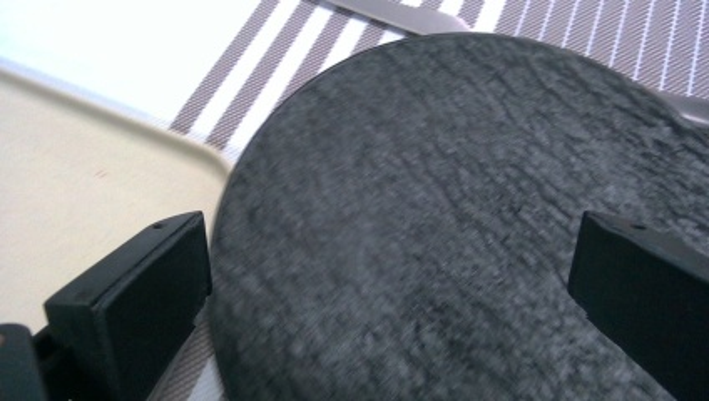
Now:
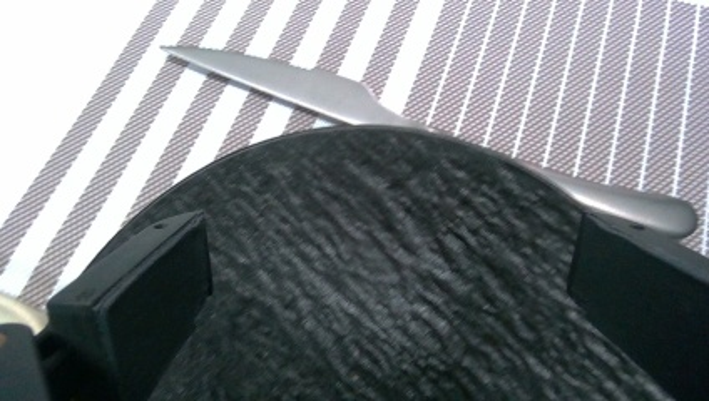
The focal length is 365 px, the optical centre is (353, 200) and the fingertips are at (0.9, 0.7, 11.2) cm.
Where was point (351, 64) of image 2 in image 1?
[449, 3]
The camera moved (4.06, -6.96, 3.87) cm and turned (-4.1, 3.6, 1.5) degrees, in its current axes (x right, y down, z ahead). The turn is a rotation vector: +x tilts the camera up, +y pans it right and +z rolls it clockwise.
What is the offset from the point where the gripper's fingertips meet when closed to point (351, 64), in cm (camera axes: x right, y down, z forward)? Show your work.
In image 1: (449, 3)
Lens distortion: small
With the camera's turn undone = (449, 3) rotated by (4.1, -3.6, -1.5) degrees = (423, -31)
Disparity in y = -31 - 64 = -95 px
Pixels from centre = -31 - 200 = -231 px
Depth = (focal length * move down - pixels from centre * move ahead) / disparity = (365 * (-6.96) - (-231) * 3.87) / (-95) = (-2540.4 - (-893.97)) / (-95) = -1646.43 / (-95) = 17.3 cm
Right of the camera = (x - centre x) * depth / focal length = (351 - 353) * 17.3 / 365 = -0.1 cm
Down from the camera = (y - centre y) * depth / focal length = (64 - 200) * 17.3 / 365 = -6.4 cm
From the fingertips = (right, down, depth) - fingertips = (-0.1, -6.4, 17.3) - (0.9, 0.7, 11.2) = (-1.0, -7.1, 6.1) cm
Between the fingers? no
